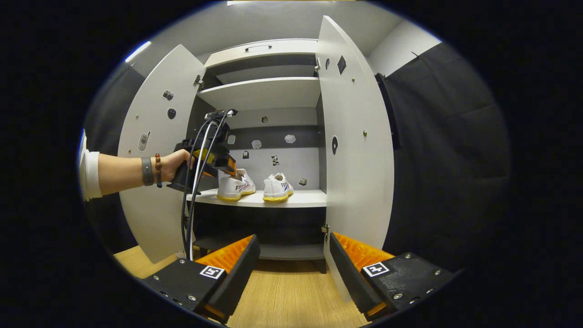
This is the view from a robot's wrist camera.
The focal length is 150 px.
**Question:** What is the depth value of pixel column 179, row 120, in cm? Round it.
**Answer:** Approximately 36 centimeters.

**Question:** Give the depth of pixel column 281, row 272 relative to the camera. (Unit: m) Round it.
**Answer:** Approximately 0.39 meters.

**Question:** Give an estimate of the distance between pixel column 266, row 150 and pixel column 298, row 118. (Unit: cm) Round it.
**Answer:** Approximately 23 centimeters.

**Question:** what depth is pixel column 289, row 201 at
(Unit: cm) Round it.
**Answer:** Approximately 42 centimeters.

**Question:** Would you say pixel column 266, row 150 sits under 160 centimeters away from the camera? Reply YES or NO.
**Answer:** YES.

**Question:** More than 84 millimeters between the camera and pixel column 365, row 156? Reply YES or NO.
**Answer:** YES.

